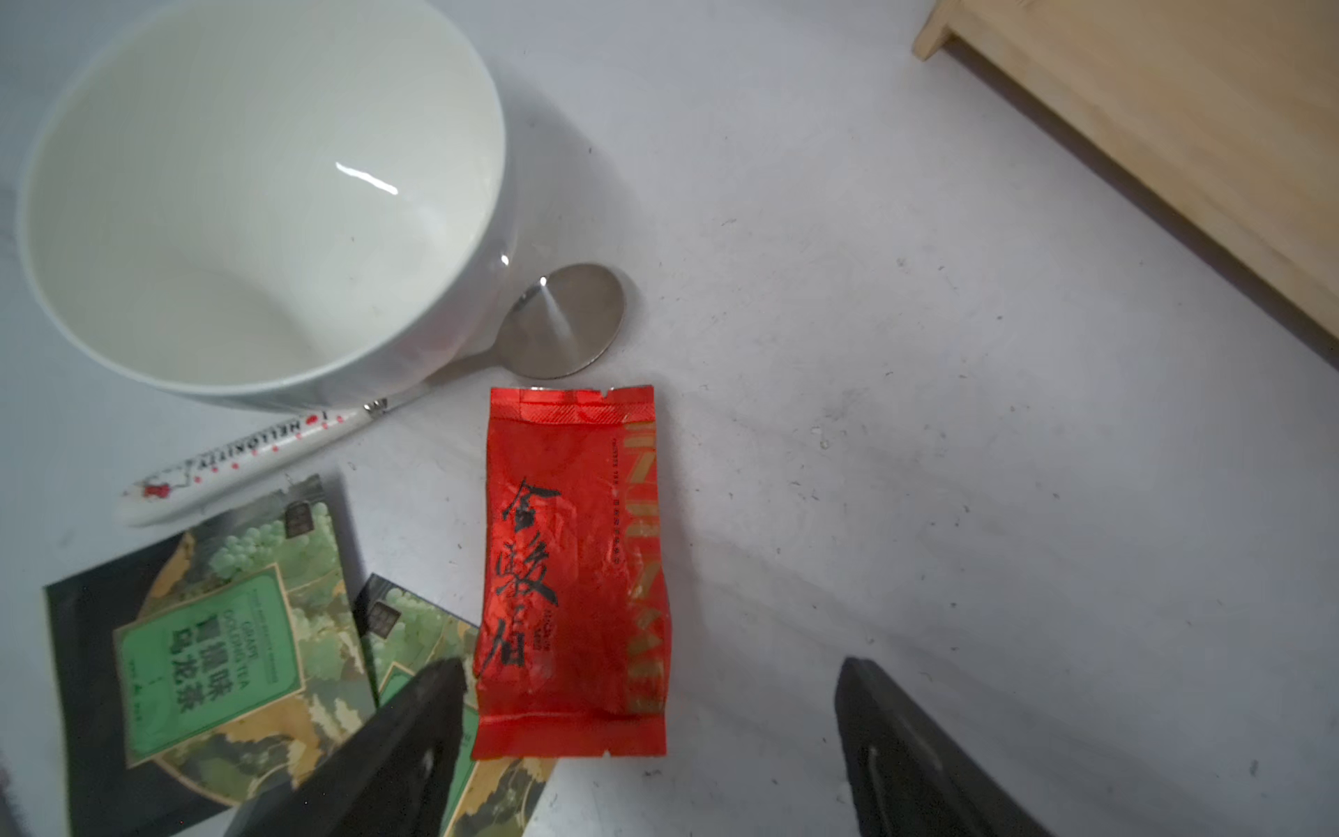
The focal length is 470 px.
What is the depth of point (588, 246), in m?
0.187
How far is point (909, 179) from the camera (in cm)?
19.9
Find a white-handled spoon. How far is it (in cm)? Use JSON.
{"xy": [549, 318], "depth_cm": 17.2}
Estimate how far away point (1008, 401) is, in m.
0.175
